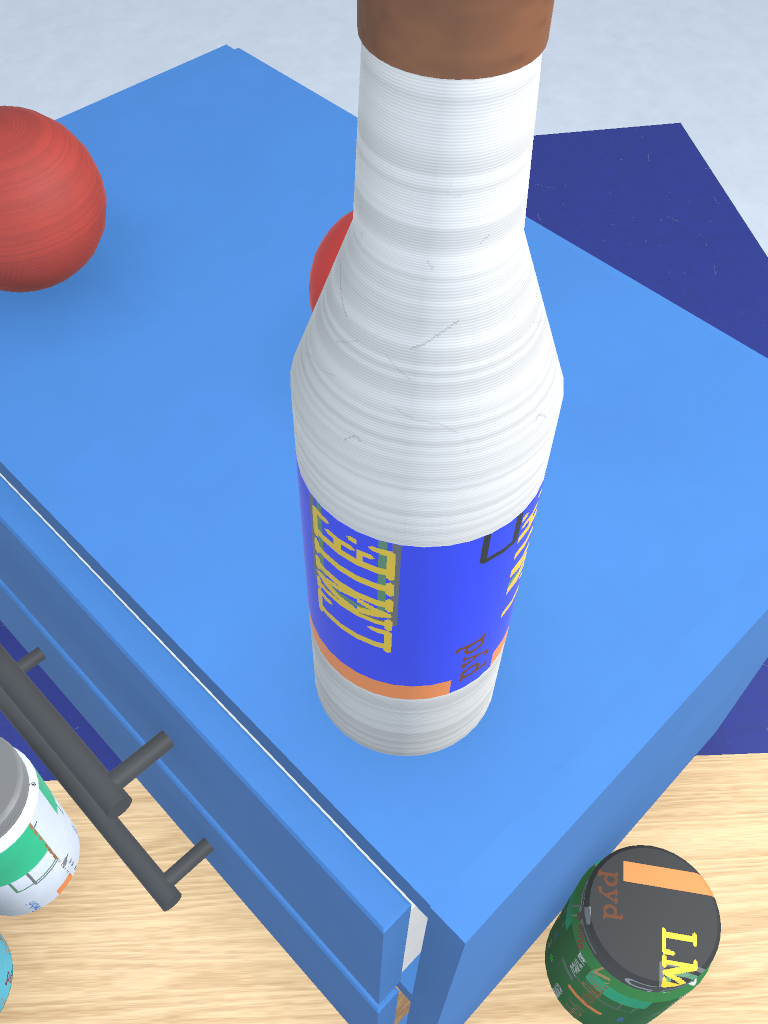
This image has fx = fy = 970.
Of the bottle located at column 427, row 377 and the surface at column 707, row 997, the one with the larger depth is the surface at column 707, row 997.
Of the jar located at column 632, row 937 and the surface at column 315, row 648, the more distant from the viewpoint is the jar located at column 632, row 937.
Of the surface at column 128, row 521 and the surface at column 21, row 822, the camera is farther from the surface at column 21, row 822.
